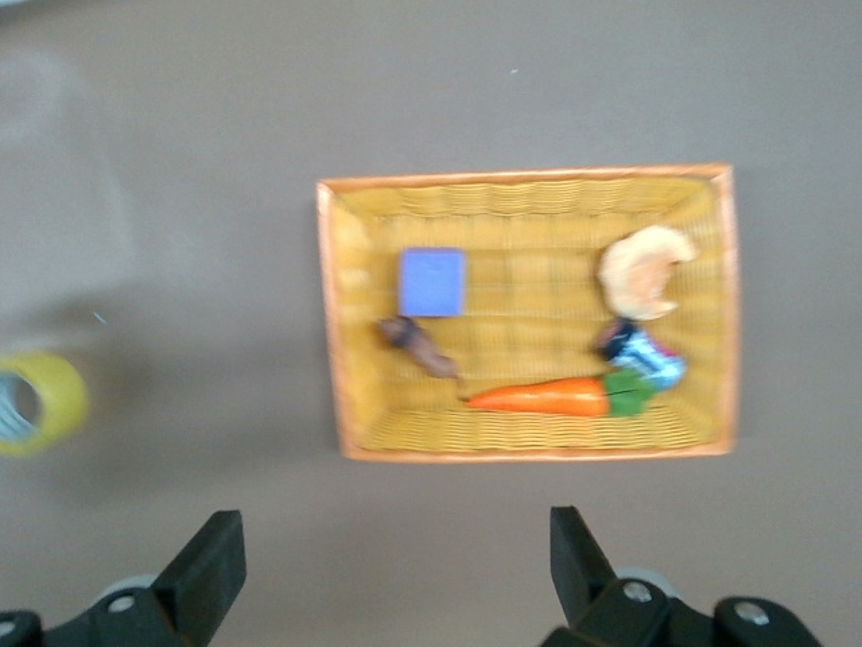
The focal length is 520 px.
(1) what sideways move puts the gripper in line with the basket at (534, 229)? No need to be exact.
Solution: It comes to 12 cm to the right.
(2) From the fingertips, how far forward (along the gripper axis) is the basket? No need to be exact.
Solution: 41 cm.
